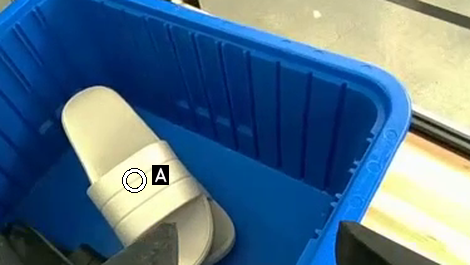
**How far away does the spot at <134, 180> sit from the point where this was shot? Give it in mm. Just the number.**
404

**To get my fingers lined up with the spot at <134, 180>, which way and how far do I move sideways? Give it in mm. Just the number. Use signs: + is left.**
89

